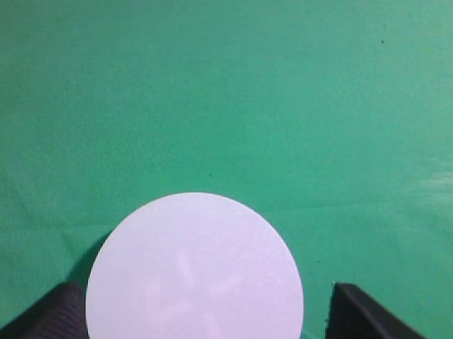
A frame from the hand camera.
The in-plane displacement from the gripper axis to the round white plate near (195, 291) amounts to 1 cm left and 6 cm down.
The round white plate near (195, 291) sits 12 cm from the gripper's fingertips.
